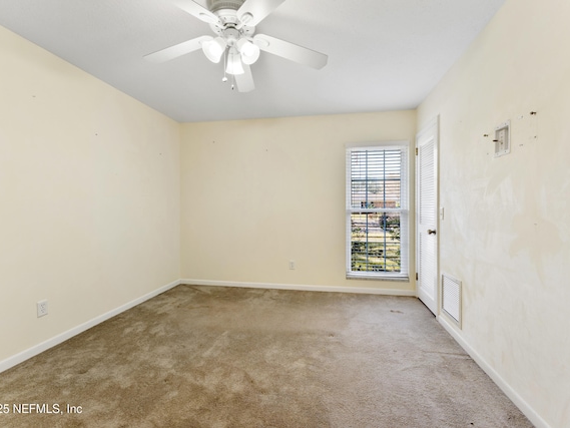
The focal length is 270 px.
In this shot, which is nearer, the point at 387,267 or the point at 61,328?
the point at 61,328

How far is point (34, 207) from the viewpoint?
218 centimetres

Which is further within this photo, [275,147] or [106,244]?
[275,147]

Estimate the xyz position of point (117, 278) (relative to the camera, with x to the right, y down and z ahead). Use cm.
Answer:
(-182, 70, 299)

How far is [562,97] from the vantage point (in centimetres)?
120

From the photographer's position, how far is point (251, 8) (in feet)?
4.48

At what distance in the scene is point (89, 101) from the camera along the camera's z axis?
2.64 metres

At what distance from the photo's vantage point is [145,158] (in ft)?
11.2

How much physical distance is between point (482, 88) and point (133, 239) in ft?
12.0

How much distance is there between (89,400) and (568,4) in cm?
325

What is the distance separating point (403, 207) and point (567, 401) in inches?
99.6

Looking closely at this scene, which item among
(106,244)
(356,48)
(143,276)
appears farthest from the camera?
(143,276)

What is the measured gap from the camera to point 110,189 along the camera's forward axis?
289 centimetres

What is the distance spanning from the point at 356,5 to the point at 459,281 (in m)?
2.22

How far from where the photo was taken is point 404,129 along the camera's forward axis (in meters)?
3.48

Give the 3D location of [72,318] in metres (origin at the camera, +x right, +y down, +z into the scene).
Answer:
(-1.91, 0.94, 2.49)

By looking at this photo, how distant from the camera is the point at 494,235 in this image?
173cm

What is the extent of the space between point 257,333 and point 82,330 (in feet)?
5.37

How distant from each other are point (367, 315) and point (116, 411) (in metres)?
2.26

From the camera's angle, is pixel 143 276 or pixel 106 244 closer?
pixel 106 244

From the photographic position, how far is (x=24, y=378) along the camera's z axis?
74.1 inches

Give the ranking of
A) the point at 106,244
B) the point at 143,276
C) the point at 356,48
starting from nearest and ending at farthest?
the point at 356,48, the point at 106,244, the point at 143,276

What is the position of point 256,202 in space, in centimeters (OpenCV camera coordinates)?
(-40, -16, 390)
